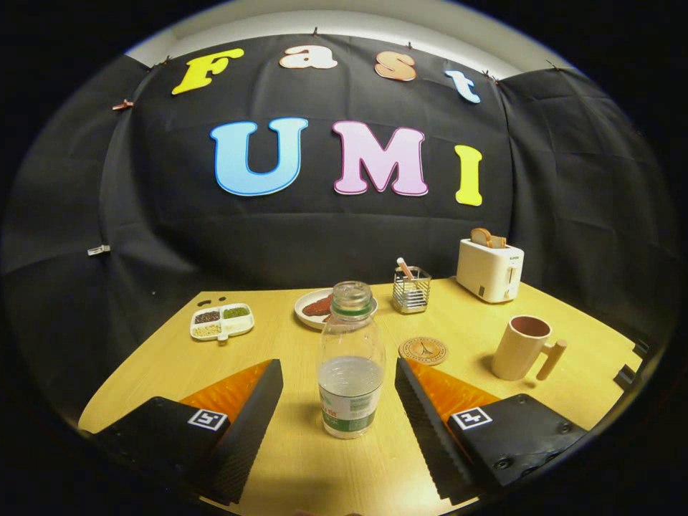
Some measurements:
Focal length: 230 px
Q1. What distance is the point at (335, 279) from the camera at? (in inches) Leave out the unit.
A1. 30.2

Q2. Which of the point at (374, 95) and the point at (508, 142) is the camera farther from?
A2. point at (508, 142)

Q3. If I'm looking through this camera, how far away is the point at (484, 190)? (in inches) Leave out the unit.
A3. 34.7

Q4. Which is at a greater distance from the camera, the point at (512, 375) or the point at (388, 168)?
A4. point at (388, 168)

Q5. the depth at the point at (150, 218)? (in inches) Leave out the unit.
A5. 22.6

